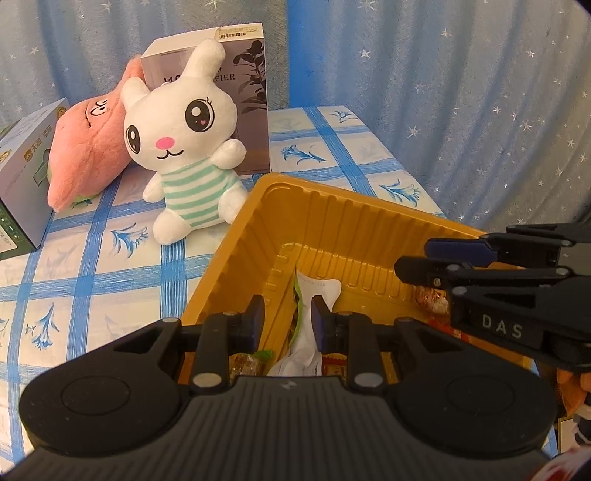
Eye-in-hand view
The z-distance from the camera to the white bunny plush located at [185, 148] is 22.7 cm.
Comparing the pink plush located at [89, 148] and the spot at [127, 182], the more distant object is the spot at [127, 182].
Seen from the camera, the starred blue curtain located at [443, 93] lies at a depth of 44.9 cm.
The distance between the camera and the yellow ribbed plastic tray located at [355, 226] comes out to 25.0 cm.
Taking the spot at [144, 396] as the reference, the spot at [137, 106] is farther away by 17.0 cm.
